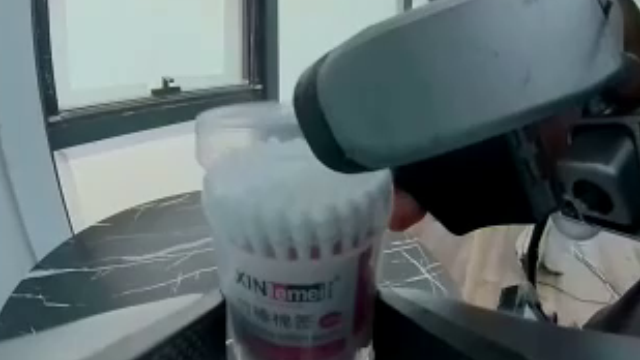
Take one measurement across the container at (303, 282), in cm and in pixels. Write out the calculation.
Real size ≈ 4.3 cm
Opposite edges: (218, 257), (381, 241)
Size in the image = √((381 − 218)² + (257 − 241)²) = 164 px
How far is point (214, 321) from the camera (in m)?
0.08
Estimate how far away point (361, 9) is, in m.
2.05
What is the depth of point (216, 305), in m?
0.08
